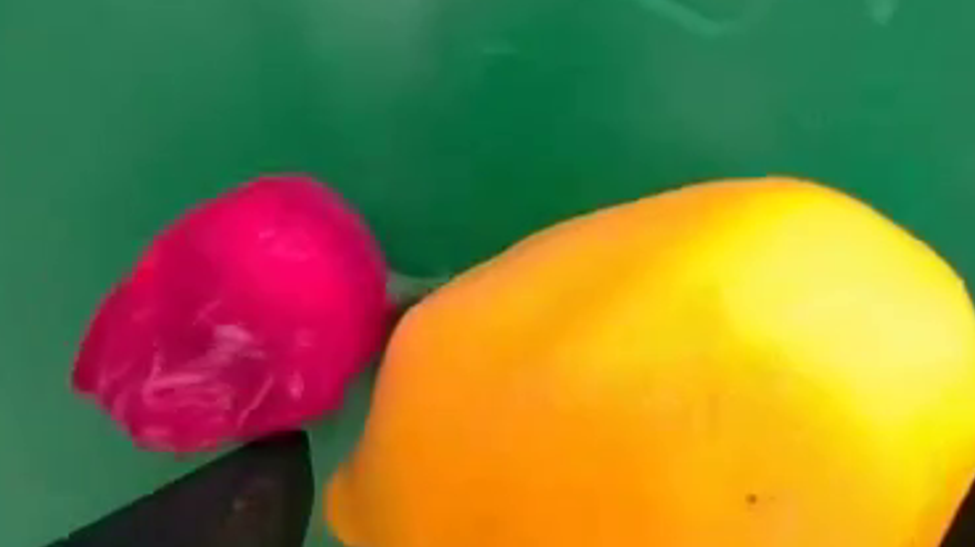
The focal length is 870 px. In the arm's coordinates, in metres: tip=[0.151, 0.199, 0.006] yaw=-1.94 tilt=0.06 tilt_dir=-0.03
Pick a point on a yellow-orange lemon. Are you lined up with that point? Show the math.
Yellow-orange lemon: pixel (675, 442)
Going straight down, the gripper lands at: (637, 479)
Offset right in the image ≈ 0.000 m
Offset up in the image ≈ 0.019 m
Image right, in the arm's axes = (cos(yaw), sin(yaw)) = (cos(-1.94), sin(-1.94)) = (-0.361, -0.933)
Image up, in the arm's axes = (-sin(yaw), cos(yaw)) = (0.933, -0.361)
Move = offset right × image right + offset up × image up = 0.000 × (-0.361, -0.933) + 0.019 × (0.933, -0.361) = (0.018, -0.007) m
New position = tip + move = (0.151, 0.199) + (0.018, -0.007) = (0.169, 0.192) m
Distance to move = √(0.018² + (-0.007)²) = 0.019 m
Lined up (within 0.02 m)? 0.019 < 0.02, so yes
